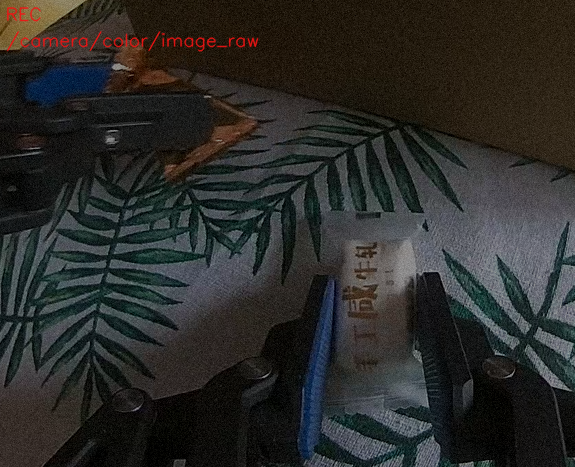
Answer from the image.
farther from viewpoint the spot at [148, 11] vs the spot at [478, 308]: spot at [148, 11]
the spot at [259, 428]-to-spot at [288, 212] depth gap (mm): 81
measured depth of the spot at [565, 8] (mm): 92
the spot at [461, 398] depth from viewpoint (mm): 71
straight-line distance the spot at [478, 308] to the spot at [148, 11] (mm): 217
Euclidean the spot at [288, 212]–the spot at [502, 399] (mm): 105
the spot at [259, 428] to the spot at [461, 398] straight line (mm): 39
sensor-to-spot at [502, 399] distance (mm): 68
